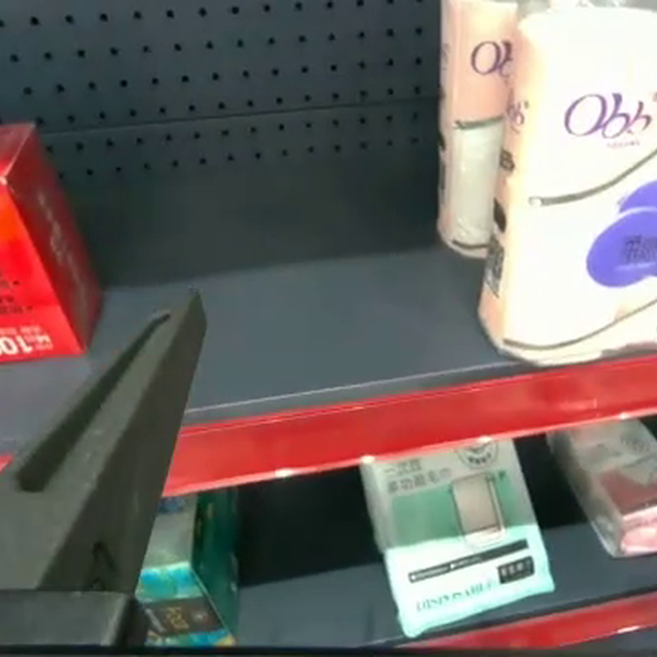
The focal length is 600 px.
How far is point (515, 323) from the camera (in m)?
0.337
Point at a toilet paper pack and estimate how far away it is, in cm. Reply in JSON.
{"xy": [458, 537], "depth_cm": 64.1}
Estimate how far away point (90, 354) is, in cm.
37.1
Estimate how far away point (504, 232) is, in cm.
31.3
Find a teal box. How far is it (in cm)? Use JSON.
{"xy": [187, 584], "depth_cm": 50.5}
